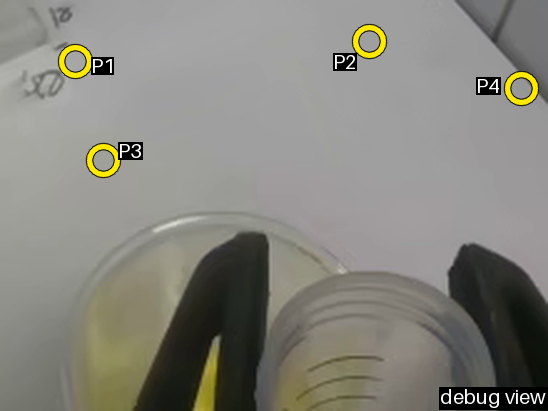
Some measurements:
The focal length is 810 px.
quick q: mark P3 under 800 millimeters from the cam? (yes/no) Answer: Yes.
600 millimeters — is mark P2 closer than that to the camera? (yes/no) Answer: Yes.
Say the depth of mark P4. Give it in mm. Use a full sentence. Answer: Mark P4 lies at roughly 390 millimeters from the camera.
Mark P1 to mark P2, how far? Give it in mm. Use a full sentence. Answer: Mark P2 lies at a distance from mark P1 of about 138 millimeters.
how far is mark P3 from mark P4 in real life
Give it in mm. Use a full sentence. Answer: Going straight from mark P4 to mark P3 covers 197 millimeters.
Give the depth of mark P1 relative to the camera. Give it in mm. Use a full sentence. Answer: The camera is separated from mark P1 by 379 millimeters.
